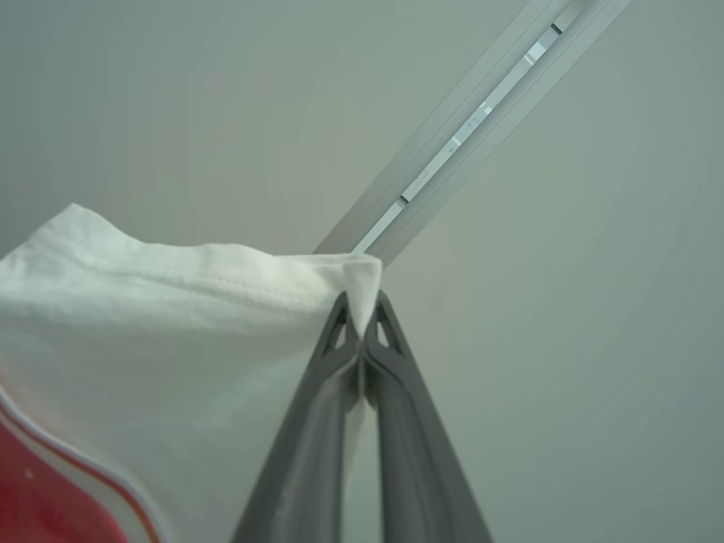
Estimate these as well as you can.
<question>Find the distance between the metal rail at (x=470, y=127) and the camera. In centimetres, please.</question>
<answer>47.3 cm.</answer>
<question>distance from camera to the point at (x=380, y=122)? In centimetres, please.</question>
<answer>46.8 cm.</answer>
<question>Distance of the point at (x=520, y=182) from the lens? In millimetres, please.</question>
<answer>476 mm.</answer>
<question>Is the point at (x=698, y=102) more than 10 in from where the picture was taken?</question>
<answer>Yes.</answer>
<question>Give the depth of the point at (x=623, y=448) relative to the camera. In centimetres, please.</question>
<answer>51.4 cm.</answer>
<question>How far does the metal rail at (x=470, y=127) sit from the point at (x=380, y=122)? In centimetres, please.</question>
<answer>11.3 cm.</answer>
